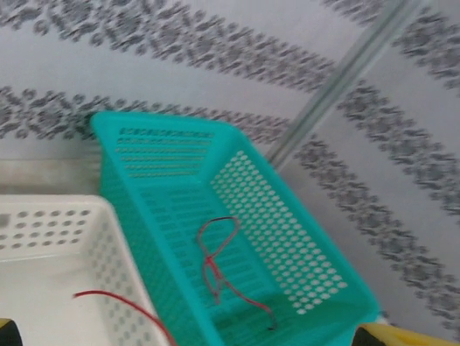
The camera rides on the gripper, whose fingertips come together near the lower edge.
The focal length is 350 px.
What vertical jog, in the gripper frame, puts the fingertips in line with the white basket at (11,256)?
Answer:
The gripper should go 118 mm down.
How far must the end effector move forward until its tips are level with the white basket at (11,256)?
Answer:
220 mm from the fingertips.
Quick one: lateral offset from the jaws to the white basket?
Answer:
Should be 174 mm left.
